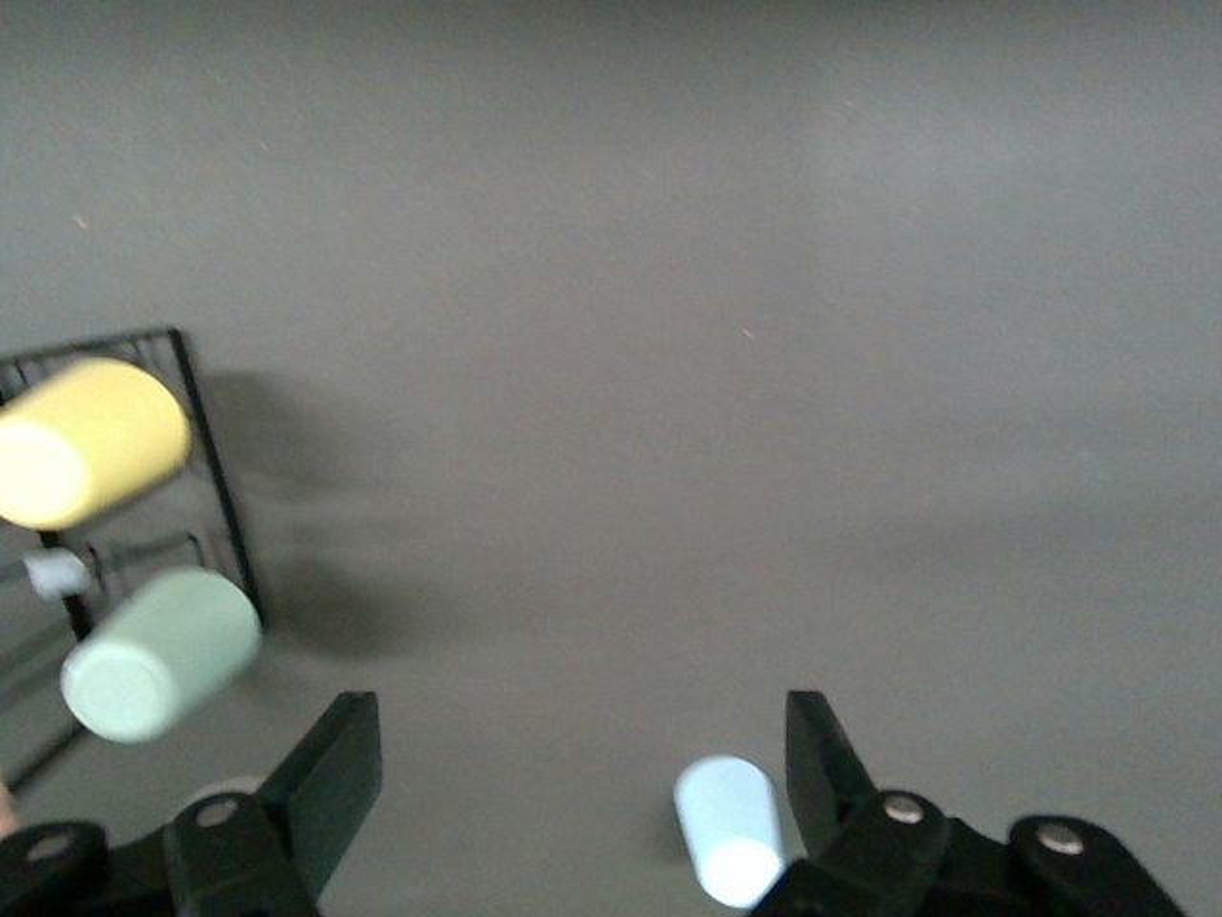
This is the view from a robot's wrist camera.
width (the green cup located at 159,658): 0.07 metres
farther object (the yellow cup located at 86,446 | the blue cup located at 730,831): the blue cup
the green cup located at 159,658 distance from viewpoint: 0.40 metres
